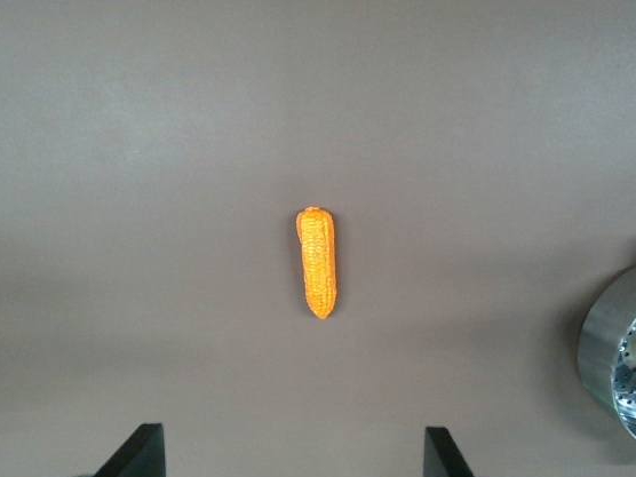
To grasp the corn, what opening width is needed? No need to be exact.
37 mm
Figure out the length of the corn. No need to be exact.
134 mm
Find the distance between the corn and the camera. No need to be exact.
502 mm
